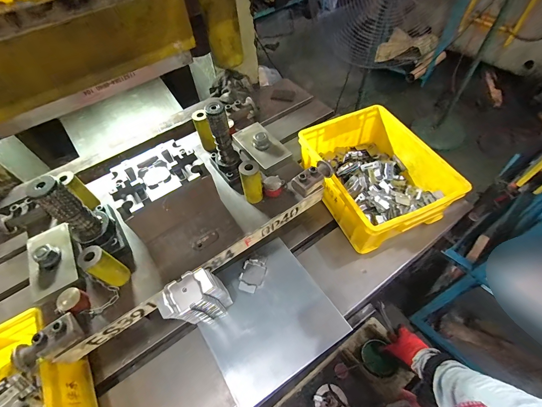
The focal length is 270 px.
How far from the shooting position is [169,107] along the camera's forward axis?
1183 millimetres

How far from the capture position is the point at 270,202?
59.1 cm

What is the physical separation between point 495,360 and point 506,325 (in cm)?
16.8

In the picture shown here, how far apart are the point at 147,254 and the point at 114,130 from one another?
2.708 feet

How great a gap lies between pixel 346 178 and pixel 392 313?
1.02 m

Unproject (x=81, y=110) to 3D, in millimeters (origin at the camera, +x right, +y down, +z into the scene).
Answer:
(-783, -384, 1105)

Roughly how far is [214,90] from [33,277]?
731mm

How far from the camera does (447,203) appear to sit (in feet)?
1.97

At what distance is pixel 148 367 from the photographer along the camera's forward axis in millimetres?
542

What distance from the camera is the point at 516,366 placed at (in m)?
1.15

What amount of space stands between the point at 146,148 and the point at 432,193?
846 millimetres

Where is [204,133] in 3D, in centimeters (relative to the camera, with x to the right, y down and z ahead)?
(-16.1, -17.0, 65.3)

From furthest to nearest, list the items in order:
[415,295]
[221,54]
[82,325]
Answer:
[415,295] > [82,325] > [221,54]

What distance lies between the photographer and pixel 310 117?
0.95 meters

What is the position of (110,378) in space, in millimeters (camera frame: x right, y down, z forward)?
(-330, 359, 540)

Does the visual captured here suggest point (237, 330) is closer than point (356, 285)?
Yes

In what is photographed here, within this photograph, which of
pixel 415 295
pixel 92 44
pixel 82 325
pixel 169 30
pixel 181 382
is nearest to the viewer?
pixel 92 44

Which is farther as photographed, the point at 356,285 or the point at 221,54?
the point at 356,285

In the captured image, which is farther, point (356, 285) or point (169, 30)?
point (356, 285)

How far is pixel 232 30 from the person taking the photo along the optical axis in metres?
0.31

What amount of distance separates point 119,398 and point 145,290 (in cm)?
23.3

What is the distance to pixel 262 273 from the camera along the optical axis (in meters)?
0.63

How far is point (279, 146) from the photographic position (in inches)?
25.76
